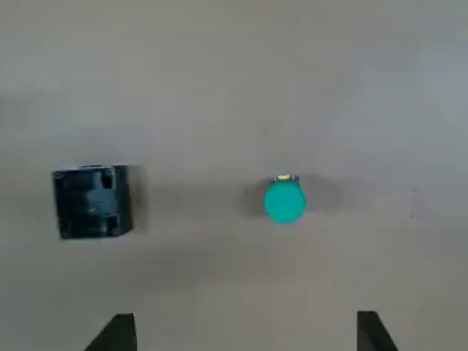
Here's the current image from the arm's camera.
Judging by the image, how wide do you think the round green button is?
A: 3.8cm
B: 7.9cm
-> A
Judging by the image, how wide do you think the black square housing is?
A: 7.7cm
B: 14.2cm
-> A
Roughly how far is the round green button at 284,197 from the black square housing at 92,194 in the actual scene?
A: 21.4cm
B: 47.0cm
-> A
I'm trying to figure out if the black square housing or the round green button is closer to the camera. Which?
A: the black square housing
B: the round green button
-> B
